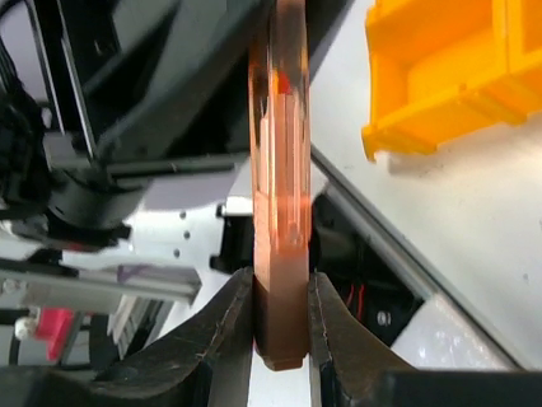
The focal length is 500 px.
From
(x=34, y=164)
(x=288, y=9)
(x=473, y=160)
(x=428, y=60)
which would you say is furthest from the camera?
(x=428, y=60)

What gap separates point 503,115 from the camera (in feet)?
1.235

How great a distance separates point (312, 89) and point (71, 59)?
52.5 centimetres

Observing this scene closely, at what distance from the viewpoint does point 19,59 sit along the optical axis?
0.573 metres

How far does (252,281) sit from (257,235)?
0.53 inches

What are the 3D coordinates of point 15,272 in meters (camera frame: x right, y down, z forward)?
(-0.252, 0.069, 0.505)

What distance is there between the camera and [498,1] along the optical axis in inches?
13.49

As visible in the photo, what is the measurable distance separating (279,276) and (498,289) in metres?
0.300

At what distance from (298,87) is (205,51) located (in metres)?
0.025

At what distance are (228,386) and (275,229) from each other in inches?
1.61

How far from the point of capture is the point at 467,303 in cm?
39.0

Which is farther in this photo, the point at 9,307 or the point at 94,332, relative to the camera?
the point at 94,332

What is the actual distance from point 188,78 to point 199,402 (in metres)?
0.085

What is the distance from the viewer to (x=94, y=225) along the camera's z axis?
0.902 ft

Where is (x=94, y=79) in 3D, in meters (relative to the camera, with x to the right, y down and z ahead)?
(-0.055, -0.039, 0.161)

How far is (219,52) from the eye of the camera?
126 mm

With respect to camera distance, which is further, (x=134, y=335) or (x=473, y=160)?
(x=134, y=335)

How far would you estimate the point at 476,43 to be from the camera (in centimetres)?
44.5

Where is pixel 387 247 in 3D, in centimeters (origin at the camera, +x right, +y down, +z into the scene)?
(11.2, 4.2, 47.5)

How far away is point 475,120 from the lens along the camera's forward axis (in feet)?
1.312

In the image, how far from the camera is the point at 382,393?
39mm

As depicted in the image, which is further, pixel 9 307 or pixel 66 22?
pixel 9 307

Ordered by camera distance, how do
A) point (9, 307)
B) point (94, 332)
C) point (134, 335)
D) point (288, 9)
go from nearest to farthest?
point (288, 9) → point (134, 335) → point (9, 307) → point (94, 332)
